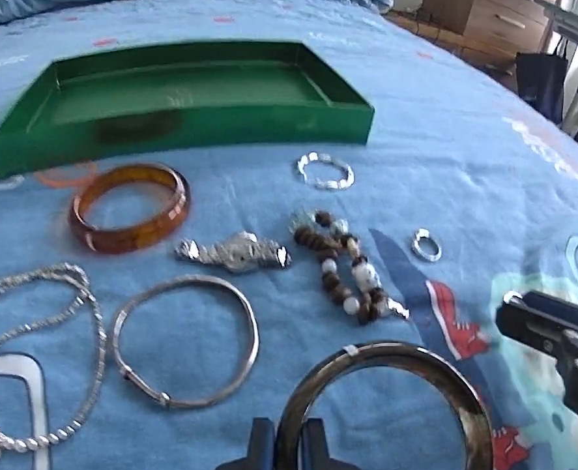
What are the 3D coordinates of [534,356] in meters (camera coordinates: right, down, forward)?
(0.143, 0.063, 0.192)

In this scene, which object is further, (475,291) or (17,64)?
(17,64)

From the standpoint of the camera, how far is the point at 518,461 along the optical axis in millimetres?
143

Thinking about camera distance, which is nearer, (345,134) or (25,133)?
(25,133)

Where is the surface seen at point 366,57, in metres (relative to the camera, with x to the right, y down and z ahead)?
(0.120, -0.288, 0.588)

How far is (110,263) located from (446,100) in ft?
1.470

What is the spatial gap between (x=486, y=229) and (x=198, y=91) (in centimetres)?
28.9

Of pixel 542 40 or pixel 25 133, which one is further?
pixel 542 40

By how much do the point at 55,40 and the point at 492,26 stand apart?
1.699 meters

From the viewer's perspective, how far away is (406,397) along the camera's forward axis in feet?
0.536

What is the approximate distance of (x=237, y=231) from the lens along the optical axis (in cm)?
22.9

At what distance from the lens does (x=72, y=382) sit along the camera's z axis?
15.3 centimetres

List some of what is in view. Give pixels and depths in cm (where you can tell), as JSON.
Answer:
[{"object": "green tray", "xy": [177, 135], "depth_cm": 27.8}, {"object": "dark horn-coloured bangle", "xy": [386, 439]}]

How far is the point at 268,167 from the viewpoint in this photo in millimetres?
276

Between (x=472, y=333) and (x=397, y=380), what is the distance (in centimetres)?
5.8

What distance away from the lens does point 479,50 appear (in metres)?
1.559

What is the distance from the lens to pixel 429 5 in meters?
1.698

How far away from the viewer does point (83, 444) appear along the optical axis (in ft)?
0.439
